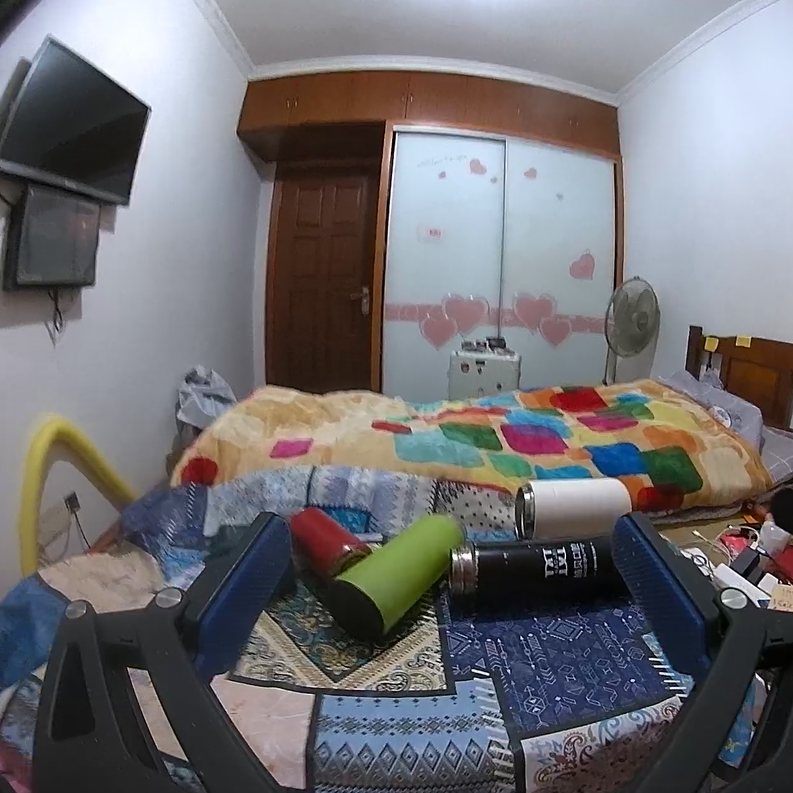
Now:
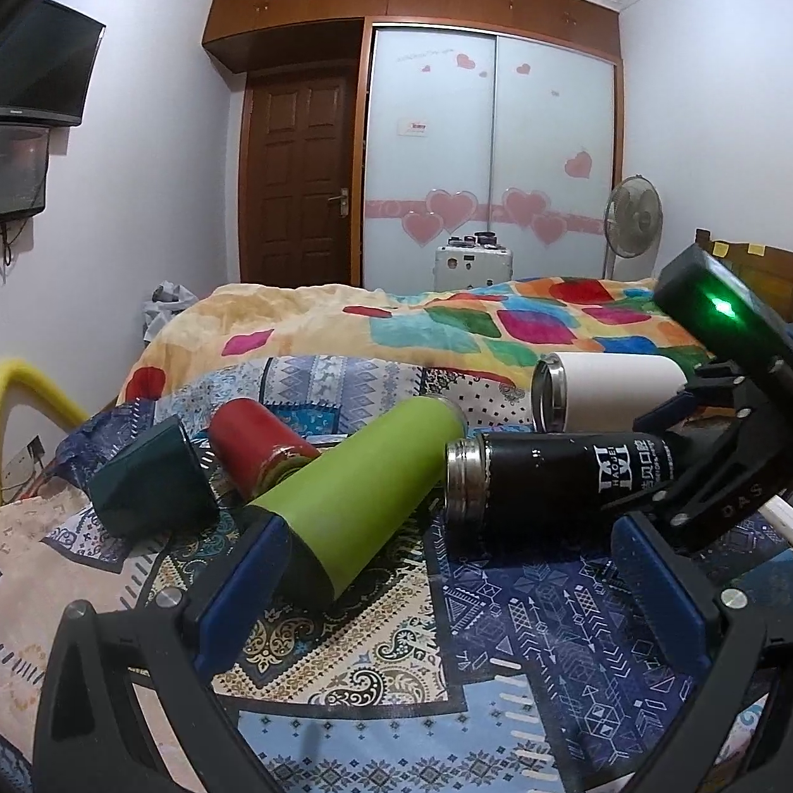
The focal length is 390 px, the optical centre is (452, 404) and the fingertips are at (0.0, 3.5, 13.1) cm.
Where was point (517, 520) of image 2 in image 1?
[496, 595]
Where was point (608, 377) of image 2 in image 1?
[567, 498]
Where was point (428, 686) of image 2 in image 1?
[435, 681]
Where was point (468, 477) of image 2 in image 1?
[465, 568]
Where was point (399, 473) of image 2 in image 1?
[422, 565]
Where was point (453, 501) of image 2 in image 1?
[455, 582]
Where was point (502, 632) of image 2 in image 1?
[480, 656]
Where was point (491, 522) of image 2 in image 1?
[479, 596]
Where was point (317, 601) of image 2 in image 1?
[372, 635]
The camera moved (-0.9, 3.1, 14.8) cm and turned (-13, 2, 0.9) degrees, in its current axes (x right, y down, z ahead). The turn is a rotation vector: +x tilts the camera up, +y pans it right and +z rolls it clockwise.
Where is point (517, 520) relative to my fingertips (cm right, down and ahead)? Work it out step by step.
Match in image 1: (496, 595)
Lens distortion: too large to triangulate
Depth: about 20.6 cm
Right of the camera: about 3.6 cm
Down from the camera: about 6.4 cm
From the fingertips = (right, down, depth) - fingertips = (3.6, 6.4, 20.6) - (0.0, 3.5, 13.1) = (3.6, 2.9, 7.5) cm
Would the fingertips close on that exact spot? no
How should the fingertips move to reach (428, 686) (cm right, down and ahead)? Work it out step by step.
Match in image 1: (435, 681)
Lens distortion: too large to triangulate
Depth: about 13.7 cm
Right of the camera: about -1.1 cm
Down from the camera: about 12.3 cm
From the fingertips = (right, down, depth) - fingertips = (-1.1, 12.3, 13.7) - (0.0, 3.5, 13.1) = (-1.1, 8.8, 0.6) cm
Would the fingertips close on that exact spot? no
